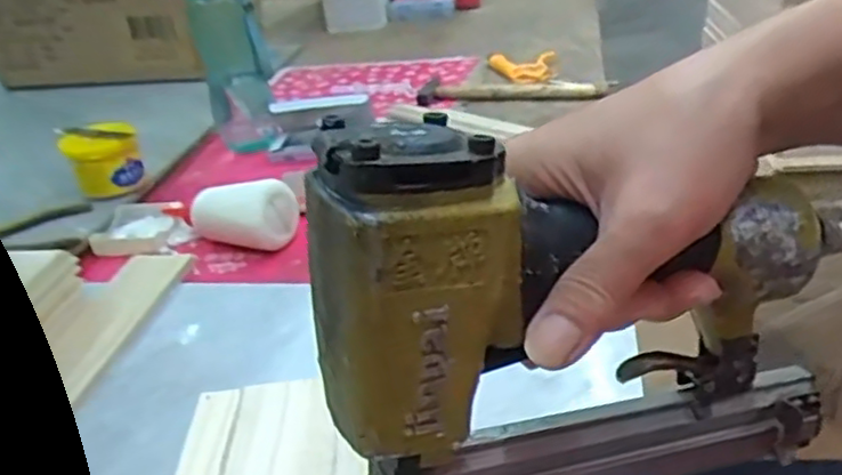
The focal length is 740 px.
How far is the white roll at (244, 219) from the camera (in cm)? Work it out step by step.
Edge pixels: (188, 214), (300, 214)
Physical span ≈ 10.6 cm
Apparent span = 300 - 188 = 112 px
Distance from the camera = focal length * physical span / apparent span = 740 * 10.6 / 112 = 70.0 cm
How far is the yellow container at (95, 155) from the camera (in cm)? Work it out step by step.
Edge pixels: (56, 146), (139, 147)
Physical span ≈ 9.0 cm
Apparent span = sqrt((139 - 56)^2 + (147 - 146)^2) = 83 px
Distance from the camera = focal length * physical span / apparent span = 740 * 9.0 / 83 = 80.2 cm
